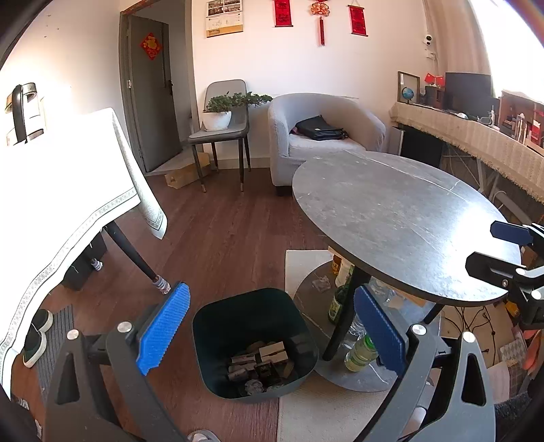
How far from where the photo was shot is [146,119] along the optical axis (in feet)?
6.112

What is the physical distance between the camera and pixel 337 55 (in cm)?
121.3

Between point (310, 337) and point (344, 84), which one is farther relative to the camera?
point (344, 84)

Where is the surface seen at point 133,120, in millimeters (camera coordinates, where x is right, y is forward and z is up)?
(-1488, 1707, 1135)

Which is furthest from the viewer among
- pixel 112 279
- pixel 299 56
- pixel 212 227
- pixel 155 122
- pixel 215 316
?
pixel 155 122

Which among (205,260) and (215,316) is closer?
(215,316)

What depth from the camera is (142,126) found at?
6.089 feet

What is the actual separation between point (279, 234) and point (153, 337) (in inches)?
39.37

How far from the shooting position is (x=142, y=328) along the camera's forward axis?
0.067 meters

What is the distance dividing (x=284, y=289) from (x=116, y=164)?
2.325 feet

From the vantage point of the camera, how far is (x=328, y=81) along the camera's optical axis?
1367 millimetres

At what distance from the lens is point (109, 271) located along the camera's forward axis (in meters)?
0.867

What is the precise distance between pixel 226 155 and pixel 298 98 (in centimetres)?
81.9

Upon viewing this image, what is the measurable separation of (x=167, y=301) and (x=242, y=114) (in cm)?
164.6

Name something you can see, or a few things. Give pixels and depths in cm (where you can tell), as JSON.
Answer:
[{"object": "white-clothed table", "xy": [68, 190]}, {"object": "armchair", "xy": [317, 148], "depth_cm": 111.9}, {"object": "dark green trash bin", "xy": [255, 340], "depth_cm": 56.9}, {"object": "round grey table", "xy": [401, 218], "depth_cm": 24.8}, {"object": "pale rug", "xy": [323, 415]}, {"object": "long counter", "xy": [476, 136]}]

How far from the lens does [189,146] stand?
285.7cm

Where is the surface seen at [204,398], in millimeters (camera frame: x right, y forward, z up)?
(-197, 442, -517)

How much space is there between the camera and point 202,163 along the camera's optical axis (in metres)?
1.743
